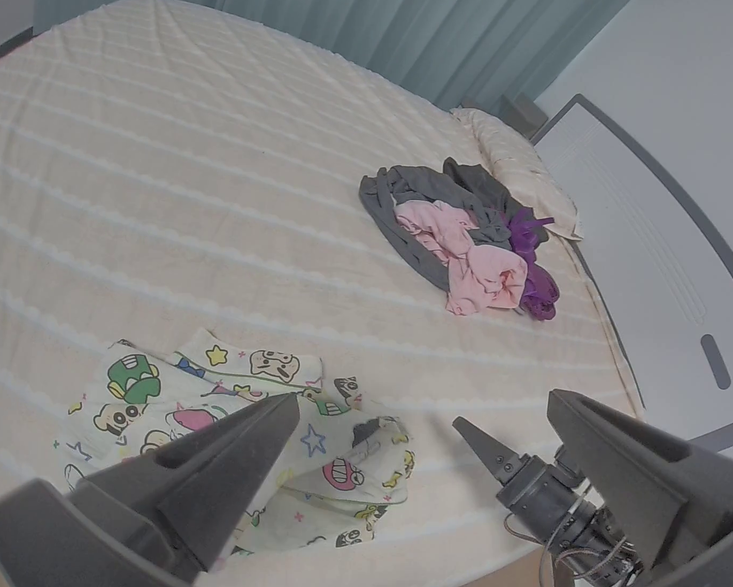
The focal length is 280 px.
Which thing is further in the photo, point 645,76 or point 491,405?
point 645,76

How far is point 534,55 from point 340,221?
157.4 cm

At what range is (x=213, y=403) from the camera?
228mm

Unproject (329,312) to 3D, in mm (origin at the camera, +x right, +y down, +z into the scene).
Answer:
(-49, 25, 367)

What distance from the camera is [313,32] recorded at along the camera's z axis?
39.37 inches

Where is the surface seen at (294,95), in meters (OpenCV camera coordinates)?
(-0.201, -0.484, 0.594)

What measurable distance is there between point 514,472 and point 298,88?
2.860 ft

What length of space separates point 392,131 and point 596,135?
0.905 meters

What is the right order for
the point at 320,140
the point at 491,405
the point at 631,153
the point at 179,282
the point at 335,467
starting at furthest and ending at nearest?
the point at 631,153 > the point at 320,140 > the point at 491,405 > the point at 179,282 > the point at 335,467

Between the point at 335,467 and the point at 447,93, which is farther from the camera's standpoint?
the point at 447,93

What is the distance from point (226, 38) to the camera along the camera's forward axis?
24.32 inches

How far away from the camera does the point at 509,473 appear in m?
0.187

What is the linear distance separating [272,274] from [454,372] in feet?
0.959

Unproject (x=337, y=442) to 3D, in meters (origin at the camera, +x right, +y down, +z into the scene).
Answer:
(-0.031, 0.139, 0.248)

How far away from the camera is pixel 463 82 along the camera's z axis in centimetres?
119.6

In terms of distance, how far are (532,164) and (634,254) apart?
530 mm

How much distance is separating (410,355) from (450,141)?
78.4 centimetres

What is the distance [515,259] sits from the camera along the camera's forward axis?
459 mm

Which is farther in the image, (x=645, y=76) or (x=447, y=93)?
(x=447, y=93)

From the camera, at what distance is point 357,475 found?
0.249m

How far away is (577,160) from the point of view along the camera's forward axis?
86.8 cm

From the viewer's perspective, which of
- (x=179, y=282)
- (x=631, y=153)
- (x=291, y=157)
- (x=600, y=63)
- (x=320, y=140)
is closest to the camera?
(x=179, y=282)

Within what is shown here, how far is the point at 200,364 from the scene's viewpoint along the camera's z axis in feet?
0.870
